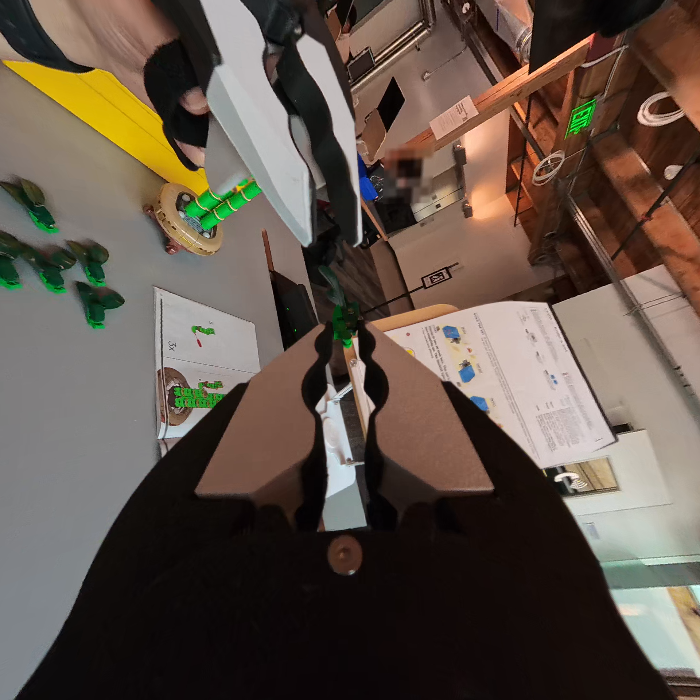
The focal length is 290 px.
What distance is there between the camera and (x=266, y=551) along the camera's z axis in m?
0.051

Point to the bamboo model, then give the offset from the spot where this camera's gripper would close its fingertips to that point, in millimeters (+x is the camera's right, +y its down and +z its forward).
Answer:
(190, 224), offset (-220, -163, 257)

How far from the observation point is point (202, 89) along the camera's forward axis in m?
0.110

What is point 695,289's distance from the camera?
300.5 cm

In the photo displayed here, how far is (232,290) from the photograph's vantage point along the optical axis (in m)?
0.516

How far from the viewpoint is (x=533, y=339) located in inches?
21.02

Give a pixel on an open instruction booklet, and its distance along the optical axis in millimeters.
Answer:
(204,361), 408 millimeters

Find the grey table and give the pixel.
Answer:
(76, 378)

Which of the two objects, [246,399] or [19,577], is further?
[19,577]

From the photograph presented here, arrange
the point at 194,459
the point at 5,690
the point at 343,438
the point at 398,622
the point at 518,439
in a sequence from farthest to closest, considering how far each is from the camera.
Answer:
the point at 343,438 → the point at 518,439 → the point at 5,690 → the point at 194,459 → the point at 398,622

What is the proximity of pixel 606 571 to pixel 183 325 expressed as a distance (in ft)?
16.259

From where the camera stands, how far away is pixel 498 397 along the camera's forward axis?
48.6 cm

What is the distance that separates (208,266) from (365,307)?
3490 millimetres

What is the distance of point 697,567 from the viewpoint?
302.3 cm

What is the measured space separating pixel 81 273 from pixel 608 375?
4.894 m

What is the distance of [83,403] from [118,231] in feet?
0.727

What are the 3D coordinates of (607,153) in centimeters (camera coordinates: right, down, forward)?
(308.5, -235.3, 351.3)

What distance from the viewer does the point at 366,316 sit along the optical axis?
378.6 cm

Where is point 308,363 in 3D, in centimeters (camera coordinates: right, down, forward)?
(-1.5, 0.5, 10.4)

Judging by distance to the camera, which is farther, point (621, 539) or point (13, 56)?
point (621, 539)
